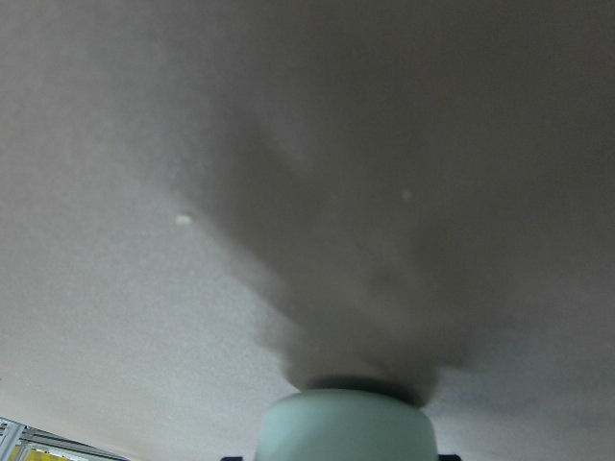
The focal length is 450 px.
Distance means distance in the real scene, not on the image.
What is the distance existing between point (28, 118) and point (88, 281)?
0.061 metres

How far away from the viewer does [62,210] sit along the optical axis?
91mm

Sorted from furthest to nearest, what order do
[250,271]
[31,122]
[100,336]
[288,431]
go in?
1. [100,336]
2. [288,431]
3. [250,271]
4. [31,122]

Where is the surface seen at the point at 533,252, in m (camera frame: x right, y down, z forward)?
(0.036, 0.003, 0.072)

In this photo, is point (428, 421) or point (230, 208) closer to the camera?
point (230, 208)

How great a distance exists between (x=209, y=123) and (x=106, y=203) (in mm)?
35

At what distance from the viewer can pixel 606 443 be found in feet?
0.462

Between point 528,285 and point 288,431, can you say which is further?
point 288,431

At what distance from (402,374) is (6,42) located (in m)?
0.116

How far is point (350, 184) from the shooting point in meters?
0.066

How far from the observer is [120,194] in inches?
3.21

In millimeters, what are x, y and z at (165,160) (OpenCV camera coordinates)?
(-23, -11, 71)

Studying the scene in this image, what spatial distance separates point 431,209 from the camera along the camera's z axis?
6.7cm

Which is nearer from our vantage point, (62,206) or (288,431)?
(62,206)

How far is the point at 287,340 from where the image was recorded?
12.5 cm

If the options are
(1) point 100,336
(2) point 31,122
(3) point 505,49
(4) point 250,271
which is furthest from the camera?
(1) point 100,336

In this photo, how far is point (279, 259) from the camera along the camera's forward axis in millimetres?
89

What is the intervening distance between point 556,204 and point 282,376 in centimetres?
11.6

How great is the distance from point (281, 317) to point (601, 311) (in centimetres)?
6.8

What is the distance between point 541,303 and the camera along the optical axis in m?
0.082

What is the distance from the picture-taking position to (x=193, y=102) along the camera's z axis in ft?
0.202

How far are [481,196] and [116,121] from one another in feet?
0.177

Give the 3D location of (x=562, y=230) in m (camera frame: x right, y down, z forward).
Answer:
(0.038, 0.000, 0.067)
